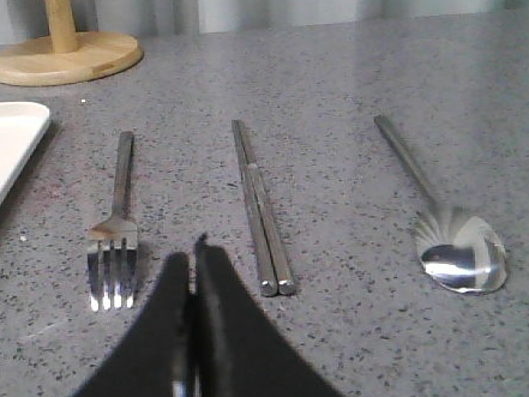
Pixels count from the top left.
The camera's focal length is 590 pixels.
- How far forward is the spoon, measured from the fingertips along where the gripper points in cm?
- 12.7 centimetres
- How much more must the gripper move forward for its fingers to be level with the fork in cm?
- 13.5 centimetres
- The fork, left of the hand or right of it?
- Left
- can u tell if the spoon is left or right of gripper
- Right
